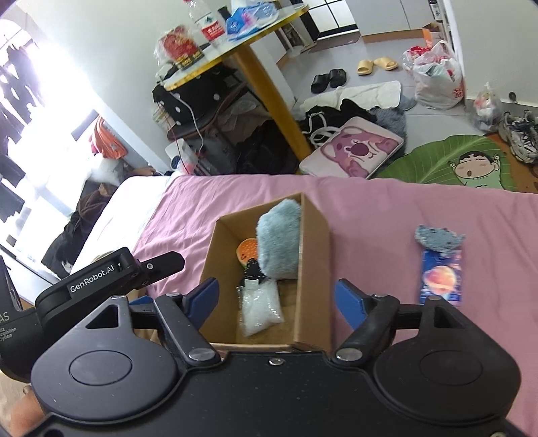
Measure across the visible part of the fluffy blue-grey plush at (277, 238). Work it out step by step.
True span ~ 9.3 cm
Opposite edges: (276, 278), (279, 203)
Apparent span = sqrt((279 - 276)**2 + (278 - 203)**2) = 75 px
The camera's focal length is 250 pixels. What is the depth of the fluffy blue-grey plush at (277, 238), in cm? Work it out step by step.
Distance = focal length * true span / apparent span = 250 * 9.3 / 75 = 31.0 cm
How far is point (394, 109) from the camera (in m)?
1.091
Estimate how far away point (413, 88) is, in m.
1.113
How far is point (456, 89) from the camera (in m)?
0.805
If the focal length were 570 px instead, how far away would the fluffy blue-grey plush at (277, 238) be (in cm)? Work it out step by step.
Distance = focal length * true span / apparent span = 570 * 9.3 / 75 = 70.7 cm
